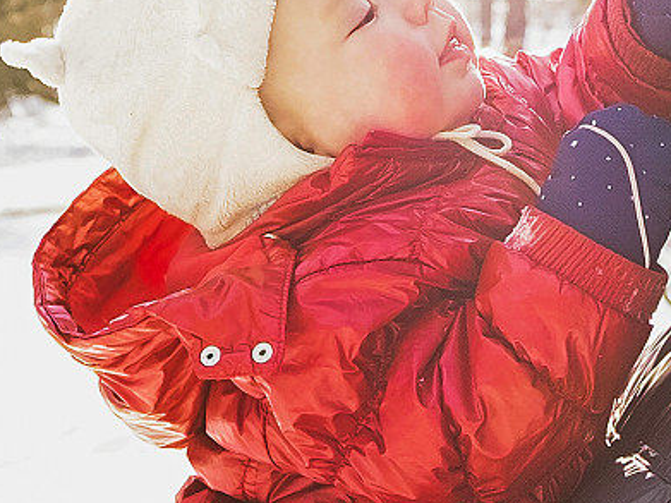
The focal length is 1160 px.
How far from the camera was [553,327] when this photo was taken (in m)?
1.38

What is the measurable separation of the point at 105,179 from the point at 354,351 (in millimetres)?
818

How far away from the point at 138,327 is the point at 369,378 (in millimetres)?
353

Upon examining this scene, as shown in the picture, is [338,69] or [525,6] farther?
[525,6]

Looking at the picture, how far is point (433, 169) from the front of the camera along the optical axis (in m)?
1.76

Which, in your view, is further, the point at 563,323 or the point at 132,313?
the point at 132,313

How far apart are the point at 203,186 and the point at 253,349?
46cm

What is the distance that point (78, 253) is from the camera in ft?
6.66

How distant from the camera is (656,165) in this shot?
1425 millimetres

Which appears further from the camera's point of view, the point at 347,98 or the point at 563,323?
the point at 347,98

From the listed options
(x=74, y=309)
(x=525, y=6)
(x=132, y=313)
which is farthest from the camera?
(x=525, y=6)

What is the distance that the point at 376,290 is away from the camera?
1.53m

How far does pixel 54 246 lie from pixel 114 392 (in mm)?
297

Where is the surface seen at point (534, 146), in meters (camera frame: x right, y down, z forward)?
(0.34, -0.18, 1.94)

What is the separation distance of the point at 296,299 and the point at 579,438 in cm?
42

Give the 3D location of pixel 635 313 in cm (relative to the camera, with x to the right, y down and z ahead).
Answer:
(37, 8, 140)

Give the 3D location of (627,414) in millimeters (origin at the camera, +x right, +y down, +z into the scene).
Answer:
(414, 231, 1624)

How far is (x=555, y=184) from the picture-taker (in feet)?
4.76

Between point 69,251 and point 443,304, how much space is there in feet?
2.50

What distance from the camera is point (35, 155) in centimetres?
2355

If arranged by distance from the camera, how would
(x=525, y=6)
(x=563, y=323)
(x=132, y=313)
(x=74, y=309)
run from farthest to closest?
(x=525, y=6) → (x=74, y=309) → (x=132, y=313) → (x=563, y=323)

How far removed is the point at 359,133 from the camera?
1.80 meters

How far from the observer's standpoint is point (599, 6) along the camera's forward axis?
2.00 meters
